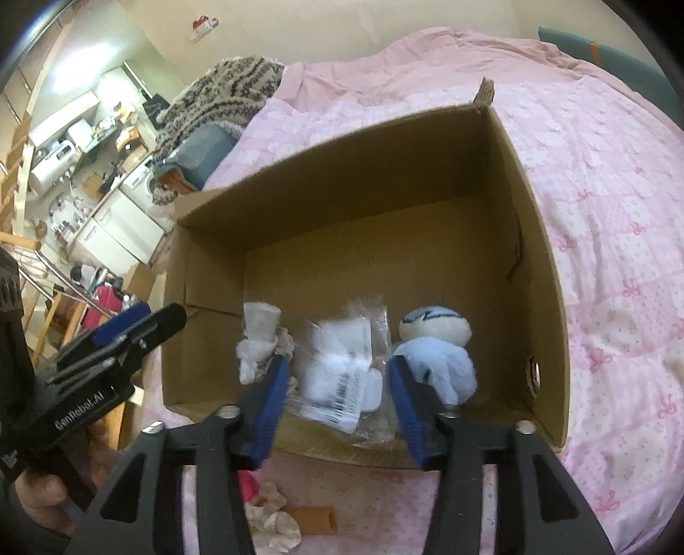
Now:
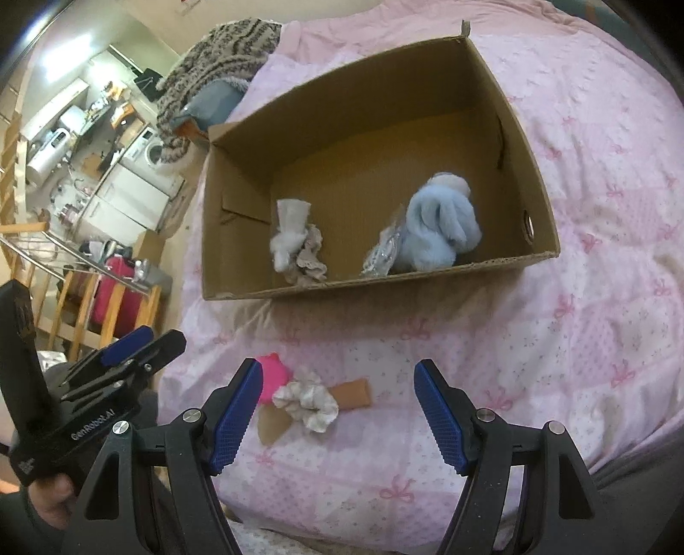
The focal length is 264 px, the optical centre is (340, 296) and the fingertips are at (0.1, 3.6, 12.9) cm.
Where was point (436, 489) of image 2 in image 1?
out of view
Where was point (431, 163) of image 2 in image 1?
[427, 261]
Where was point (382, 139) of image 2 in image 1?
[373, 229]
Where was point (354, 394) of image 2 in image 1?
[318, 520]
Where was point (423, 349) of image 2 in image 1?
[393, 491]
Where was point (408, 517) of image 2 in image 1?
out of view
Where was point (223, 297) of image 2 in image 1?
[180, 412]
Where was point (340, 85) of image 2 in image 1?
[333, 159]
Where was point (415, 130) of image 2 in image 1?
[413, 219]
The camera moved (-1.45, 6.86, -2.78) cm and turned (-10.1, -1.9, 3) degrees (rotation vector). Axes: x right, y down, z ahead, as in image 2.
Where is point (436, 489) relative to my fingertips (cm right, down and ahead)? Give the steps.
Same point in image 1: out of view, so can't triangulate
Depth by eye ~ 13.3 cm
Right of the camera ~ 6.5 cm
Down from the camera ~ 13.1 cm
From the fingertips = (right, down, depth) - fingertips = (6.5, 13.1, 13.3) - (0.1, 3.6, 12.9) = (6.4, 9.5, 0.4) cm
Between the fingers? no
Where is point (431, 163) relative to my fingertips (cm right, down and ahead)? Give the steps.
Same point in image 1: (427, 261)
Lens distortion: too large to triangulate
Depth by eye ~ 22.3 cm
Right of the camera ~ 9.0 cm
Down from the camera ~ -13.0 cm
From the fingertips = (right, down, depth) - fingertips = (9.0, -13.0, 22.3) - (0.1, 3.6, 12.9) = (8.9, -16.6, 9.4) cm
Between the fingers? no
